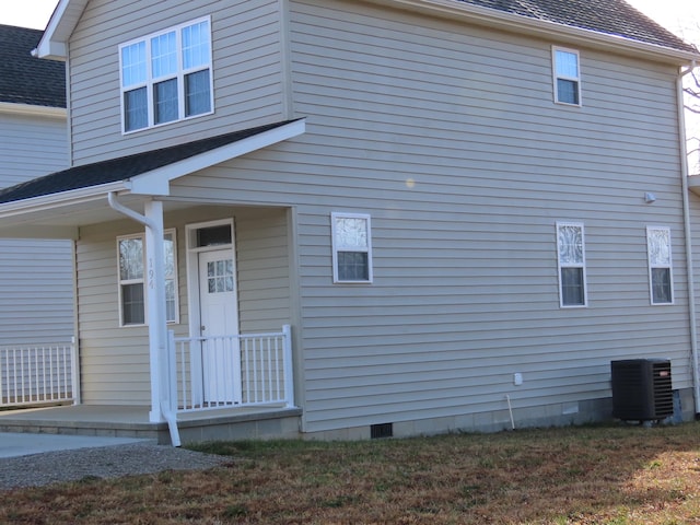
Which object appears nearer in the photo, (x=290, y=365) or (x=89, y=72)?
(x=290, y=365)

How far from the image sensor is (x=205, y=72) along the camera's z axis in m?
14.5

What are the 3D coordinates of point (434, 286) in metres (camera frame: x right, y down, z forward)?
(1.21, 0.34, 15.01)

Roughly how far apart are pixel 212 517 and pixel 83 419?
551cm

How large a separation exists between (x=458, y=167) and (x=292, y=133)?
339 centimetres

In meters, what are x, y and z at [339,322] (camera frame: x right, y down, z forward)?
(-0.14, 0.78, 13.70)

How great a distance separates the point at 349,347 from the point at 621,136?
280 inches

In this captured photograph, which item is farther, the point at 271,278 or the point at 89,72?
the point at 89,72

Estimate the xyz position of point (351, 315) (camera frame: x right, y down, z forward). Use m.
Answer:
(0.02, 0.70, 13.87)

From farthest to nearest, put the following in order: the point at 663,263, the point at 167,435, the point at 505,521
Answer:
the point at 663,263
the point at 167,435
the point at 505,521

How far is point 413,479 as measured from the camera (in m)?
9.96

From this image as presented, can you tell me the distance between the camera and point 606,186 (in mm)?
17750

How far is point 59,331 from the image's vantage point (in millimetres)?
21234

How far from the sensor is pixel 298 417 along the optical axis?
42.9 ft

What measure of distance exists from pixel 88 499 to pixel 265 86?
640 centimetres

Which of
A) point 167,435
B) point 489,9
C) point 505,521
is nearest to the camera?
point 505,521

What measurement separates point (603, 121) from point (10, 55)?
1269 centimetres

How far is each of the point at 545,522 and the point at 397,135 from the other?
25.4 ft

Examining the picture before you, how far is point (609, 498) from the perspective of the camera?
29.4ft

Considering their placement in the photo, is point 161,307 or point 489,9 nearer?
point 161,307

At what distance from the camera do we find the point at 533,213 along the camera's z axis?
54.1 ft

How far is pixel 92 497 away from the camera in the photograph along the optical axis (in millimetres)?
9141

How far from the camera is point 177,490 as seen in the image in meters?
9.40
